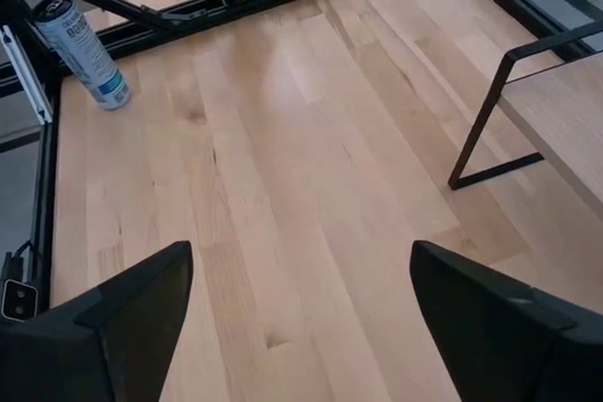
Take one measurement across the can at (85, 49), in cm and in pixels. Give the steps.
True size ≈ 5.6 cm
Edges: (66, 64), (100, 40)
Size in the image = √((100 - 66)² + (64 - 40)²) = 42 px
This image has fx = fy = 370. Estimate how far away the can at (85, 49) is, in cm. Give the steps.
Depth = focal length × true size / size in the image = 370 × 5.6 / 42 = 49.3 cm
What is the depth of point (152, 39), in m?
0.639
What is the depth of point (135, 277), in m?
0.079
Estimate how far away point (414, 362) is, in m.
0.331
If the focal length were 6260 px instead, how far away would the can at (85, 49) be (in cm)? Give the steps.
Depth = focal length × true size / size in the image = 6260 × 5.6 / 42 = 834.7 cm
